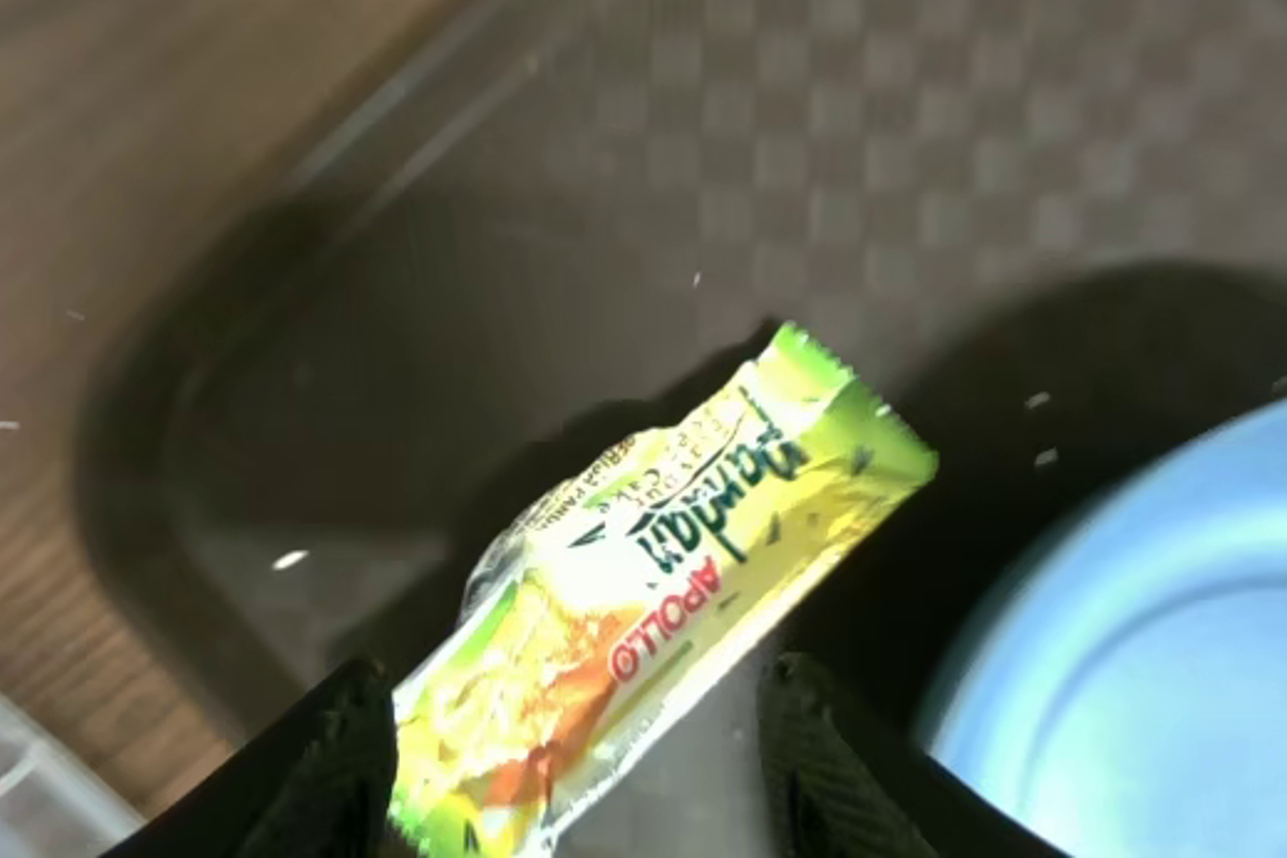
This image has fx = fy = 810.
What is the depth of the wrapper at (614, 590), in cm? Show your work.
Real size: about 5.3 cm
Edges: (532, 507), (710, 687)
Size in pixels = sqrt((710 - 532)^2 + (687 - 507)^2) = 253 px
Distance from the camera = focal length * real size / size in pixels = 810 * 5.3 / 253 = 17.0 cm
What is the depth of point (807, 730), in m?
0.08
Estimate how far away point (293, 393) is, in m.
0.19
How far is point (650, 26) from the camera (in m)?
0.19
